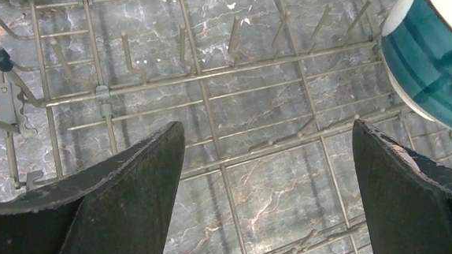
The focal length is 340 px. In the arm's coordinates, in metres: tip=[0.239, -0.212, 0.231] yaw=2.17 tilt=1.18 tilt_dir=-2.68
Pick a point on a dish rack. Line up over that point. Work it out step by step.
Dish rack: pixel (190, 10)
Spot straight below the gripper: (201, 161)
Gap right in the picture ~ -0.020 m
Gap up in the picture ~ 0.165 m
Picture right, in the arm's axes = (cos(yaw), sin(yaw)) = (cos(2.17), sin(2.17)) = (-0.564, 0.826)
Picture up, in the arm's axes = (-sin(yaw), cos(yaw)) = (-0.826, -0.564)
Move = gap right * picture right + gap up * picture up = -0.020 * (-0.564, 0.826) + 0.165 * (-0.826, -0.564) = (-0.125, -0.110) m
Goal = tip + move = (0.239, -0.212) + (-0.125, -0.110) = (0.114, -0.322) m
Length of the move = sqrt((-0.125)**2 + (-0.110)**2) = 0.167 m
Lined up to begin with (within 0.02 m)? 0.167 >= 0.02, so no
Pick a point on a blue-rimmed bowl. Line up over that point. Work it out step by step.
Blue-rimmed bowl: pixel (441, 30)
Spot straight below the gripper: (201, 161)
Gap right in the picture ~ 0.098 m
Gap up in the picture ~ 0.058 m
Picture right, in the arm's axes = (cos(yaw), sin(yaw)) = (cos(2.17), sin(2.17)) = (-0.564, 0.826)
Picture up, in the arm's axes = (-sin(yaw), cos(yaw)) = (-0.826, -0.564)
Move = gap right * picture right + gap up * picture up = 0.098 * (-0.564, 0.826) + 0.058 * (-0.826, -0.564) = (-0.103, 0.048) m
Goal = tip + move = (0.239, -0.212) + (-0.103, 0.048) = (0.136, -0.164) m
Length of the move = sqrt((-0.103)**2 + 0.048**2) = 0.114 m
Lined up to begin with (within 0.02 m)? 0.114 >= 0.02, so no
